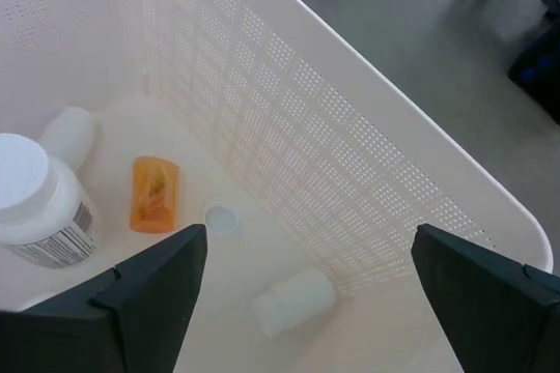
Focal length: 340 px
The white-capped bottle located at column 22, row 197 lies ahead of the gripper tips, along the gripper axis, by seventy-two millimetres.
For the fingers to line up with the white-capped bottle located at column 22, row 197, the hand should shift one hundred fifty-five millimetres left.
